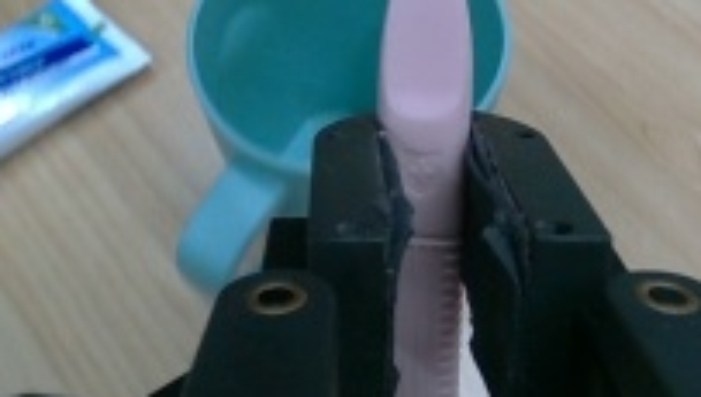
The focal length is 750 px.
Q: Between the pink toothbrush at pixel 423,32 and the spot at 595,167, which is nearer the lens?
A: pink toothbrush at pixel 423,32
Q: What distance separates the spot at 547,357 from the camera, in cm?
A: 7.8
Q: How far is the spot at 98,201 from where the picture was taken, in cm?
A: 29.0
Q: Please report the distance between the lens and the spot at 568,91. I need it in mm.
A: 305
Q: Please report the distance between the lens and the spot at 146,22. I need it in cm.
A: 32.8
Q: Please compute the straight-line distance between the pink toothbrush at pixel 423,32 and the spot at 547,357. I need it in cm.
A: 3.9
